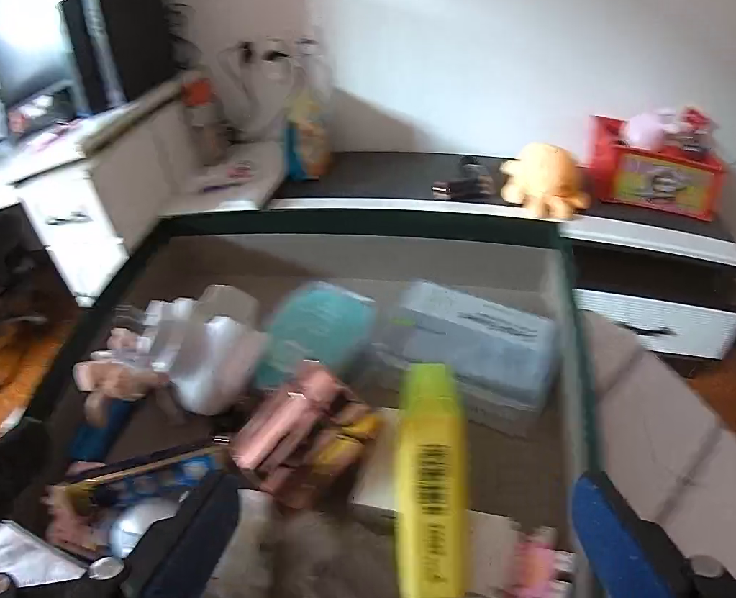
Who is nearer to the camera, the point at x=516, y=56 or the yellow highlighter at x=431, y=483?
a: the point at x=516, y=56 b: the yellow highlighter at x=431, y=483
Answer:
b
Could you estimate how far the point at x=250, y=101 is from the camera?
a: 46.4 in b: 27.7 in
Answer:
a
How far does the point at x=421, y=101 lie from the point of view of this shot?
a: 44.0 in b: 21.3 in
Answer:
a
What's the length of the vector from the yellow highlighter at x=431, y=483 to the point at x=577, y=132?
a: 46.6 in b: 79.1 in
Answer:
a
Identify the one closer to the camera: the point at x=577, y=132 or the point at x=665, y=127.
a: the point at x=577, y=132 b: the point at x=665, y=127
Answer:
b
